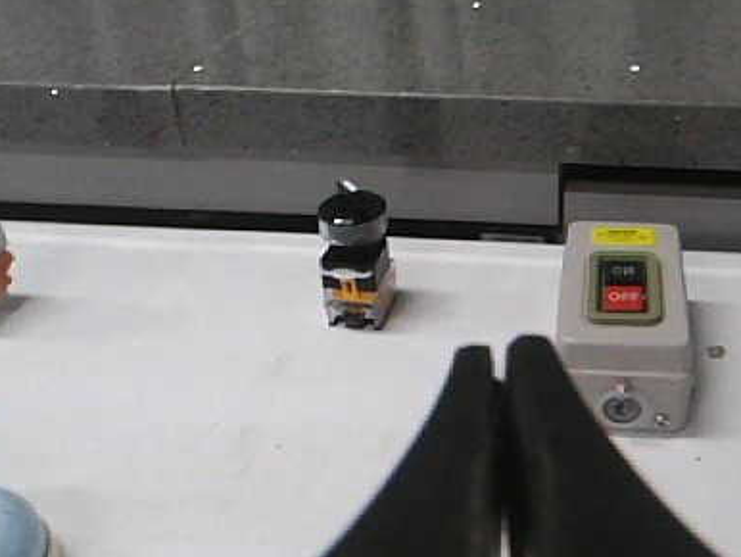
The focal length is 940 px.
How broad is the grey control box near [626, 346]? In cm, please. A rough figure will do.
About 6 cm
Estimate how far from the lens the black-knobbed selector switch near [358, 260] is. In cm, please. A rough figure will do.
About 47 cm
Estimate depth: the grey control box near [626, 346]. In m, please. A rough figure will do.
About 0.40 m
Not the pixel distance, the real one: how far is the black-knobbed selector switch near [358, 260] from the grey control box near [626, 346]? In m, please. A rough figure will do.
About 0.15 m
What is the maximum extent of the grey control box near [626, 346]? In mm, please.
About 104 mm
